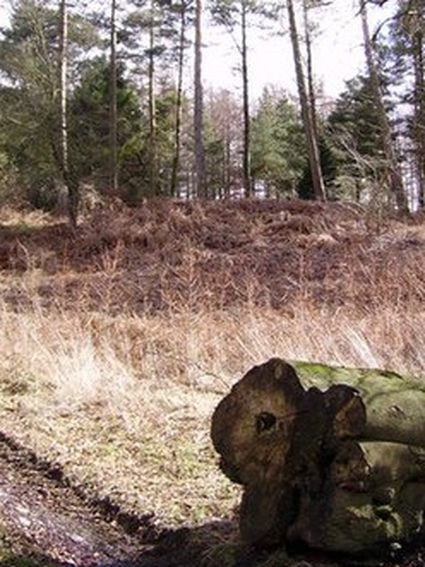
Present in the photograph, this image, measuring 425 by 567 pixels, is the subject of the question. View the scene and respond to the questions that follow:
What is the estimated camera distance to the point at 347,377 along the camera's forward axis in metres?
3.18

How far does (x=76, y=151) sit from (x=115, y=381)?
22479 millimetres

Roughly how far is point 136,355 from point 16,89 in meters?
20.8

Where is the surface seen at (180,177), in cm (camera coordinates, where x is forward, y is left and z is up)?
(4471, 194, 658)

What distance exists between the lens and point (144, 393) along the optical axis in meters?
6.49

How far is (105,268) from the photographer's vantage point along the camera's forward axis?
49.0 ft

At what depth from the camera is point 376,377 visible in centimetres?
322

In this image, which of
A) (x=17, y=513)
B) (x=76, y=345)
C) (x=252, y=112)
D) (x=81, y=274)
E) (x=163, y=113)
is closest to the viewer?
(x=17, y=513)

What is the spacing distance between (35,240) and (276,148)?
2426cm

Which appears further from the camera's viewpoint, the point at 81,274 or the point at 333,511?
the point at 81,274

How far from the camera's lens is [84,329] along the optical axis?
962 centimetres

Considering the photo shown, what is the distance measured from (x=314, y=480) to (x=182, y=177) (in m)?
42.7

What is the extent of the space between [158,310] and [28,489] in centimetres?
729

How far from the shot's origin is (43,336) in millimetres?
8688

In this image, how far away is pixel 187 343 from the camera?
817 centimetres

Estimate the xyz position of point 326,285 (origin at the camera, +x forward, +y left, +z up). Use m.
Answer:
(13.12, -2.08, -0.03)

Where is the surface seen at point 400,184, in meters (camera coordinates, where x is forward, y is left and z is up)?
(20.74, -5.49, 2.91)

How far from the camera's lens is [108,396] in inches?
249

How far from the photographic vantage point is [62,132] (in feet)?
71.6

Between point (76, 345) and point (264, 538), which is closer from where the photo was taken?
point (264, 538)

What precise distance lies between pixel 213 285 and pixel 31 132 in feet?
41.0

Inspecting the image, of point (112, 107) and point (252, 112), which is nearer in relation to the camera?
point (112, 107)

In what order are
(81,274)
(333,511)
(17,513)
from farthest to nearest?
(81,274) → (17,513) → (333,511)
